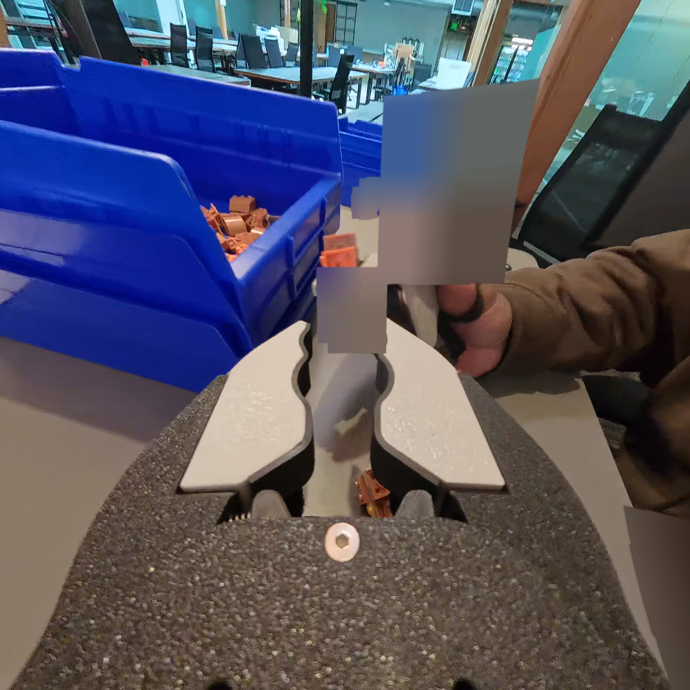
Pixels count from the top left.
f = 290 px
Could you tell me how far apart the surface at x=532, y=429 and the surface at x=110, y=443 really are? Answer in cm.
33.3 cm
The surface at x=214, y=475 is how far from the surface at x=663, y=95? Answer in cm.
417.6 cm
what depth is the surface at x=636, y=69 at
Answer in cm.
271.1 cm
